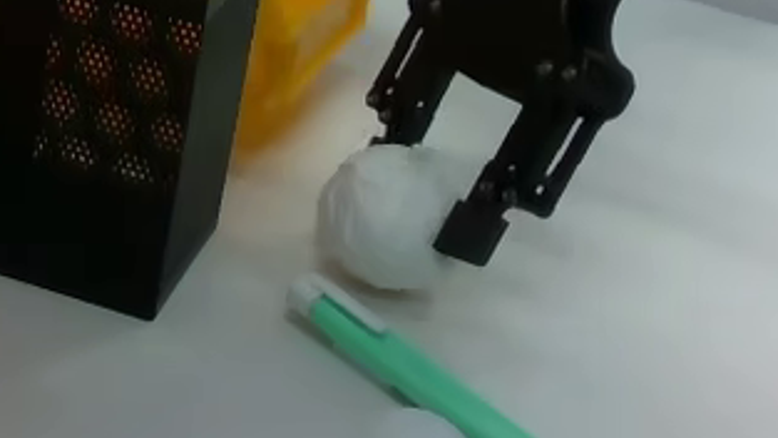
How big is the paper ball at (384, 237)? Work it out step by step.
True size ≈ 4.8 cm
Endpoints: (371, 286), (410, 147)
Size in pixels = √((410 − 371)² + (286 − 147)²) = 144 px
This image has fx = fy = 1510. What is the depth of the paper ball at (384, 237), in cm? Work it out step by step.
Distance = focal length × true size ÷ size in pixels = 1510 × 4.8 ÷ 144 = 50.3 cm
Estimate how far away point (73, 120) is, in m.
0.454
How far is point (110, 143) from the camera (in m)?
0.454
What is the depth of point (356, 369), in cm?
46.6
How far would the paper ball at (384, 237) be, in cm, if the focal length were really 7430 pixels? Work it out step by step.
Distance = focal length × true size ÷ size in pixels = 7430 × 4.8 ÷ 144 = 247.7 cm
